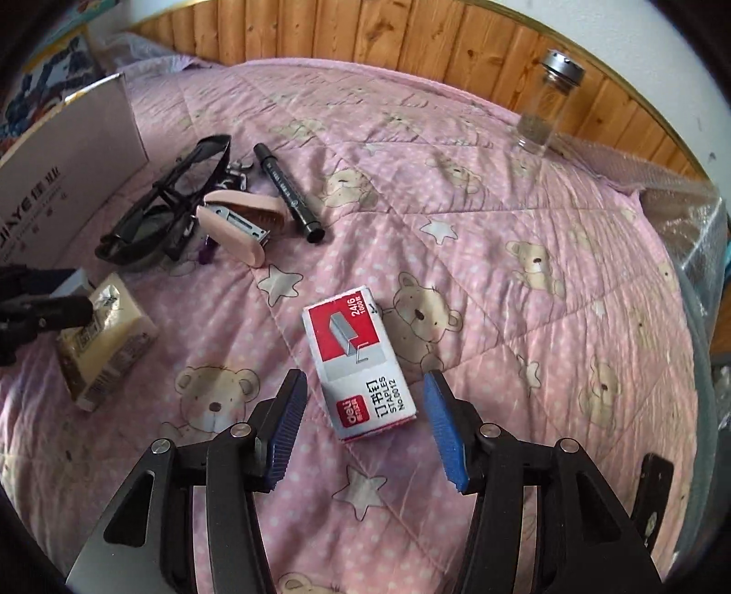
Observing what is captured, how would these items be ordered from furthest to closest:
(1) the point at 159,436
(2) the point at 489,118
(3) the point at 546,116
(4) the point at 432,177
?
1. (2) the point at 489,118
2. (3) the point at 546,116
3. (4) the point at 432,177
4. (1) the point at 159,436

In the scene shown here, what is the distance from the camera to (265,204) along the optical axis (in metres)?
0.17

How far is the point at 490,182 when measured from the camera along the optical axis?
25.8cm

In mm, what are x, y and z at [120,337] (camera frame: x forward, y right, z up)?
(112, -133, -19)

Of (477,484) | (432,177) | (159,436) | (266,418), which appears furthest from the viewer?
(432,177)

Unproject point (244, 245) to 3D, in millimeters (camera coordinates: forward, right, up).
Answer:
(156, -70, 35)

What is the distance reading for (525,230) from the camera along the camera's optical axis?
227 mm

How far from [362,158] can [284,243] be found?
12.6cm

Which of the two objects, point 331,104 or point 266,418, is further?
point 331,104

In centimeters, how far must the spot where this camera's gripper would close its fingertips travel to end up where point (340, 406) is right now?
1.7

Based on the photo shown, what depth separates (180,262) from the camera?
0.17 meters

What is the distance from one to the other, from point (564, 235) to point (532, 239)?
6.5 centimetres

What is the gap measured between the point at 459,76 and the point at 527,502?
0.60 meters

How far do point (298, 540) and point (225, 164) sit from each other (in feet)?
0.86

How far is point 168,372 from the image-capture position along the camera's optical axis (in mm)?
129

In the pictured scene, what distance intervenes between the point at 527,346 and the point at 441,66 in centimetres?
50.6

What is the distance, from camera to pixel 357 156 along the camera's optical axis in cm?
24.5

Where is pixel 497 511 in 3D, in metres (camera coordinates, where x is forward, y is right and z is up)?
(0.045, 0.030, -0.047)

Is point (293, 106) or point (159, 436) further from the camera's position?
point (293, 106)

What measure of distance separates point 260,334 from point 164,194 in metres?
0.14

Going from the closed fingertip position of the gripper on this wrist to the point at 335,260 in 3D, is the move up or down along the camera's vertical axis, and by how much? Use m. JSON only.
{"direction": "up", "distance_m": 0.064}

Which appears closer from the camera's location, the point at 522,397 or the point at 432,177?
the point at 522,397

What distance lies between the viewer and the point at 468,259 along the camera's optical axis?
194 mm

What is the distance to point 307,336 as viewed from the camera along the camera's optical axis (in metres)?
0.15

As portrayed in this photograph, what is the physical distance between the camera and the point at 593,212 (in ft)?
0.94

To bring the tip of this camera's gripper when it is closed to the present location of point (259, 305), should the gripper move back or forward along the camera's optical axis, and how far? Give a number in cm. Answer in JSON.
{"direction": "forward", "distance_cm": 2.8}

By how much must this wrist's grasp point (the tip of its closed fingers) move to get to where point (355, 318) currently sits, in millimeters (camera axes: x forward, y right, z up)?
(11, -4, 29)
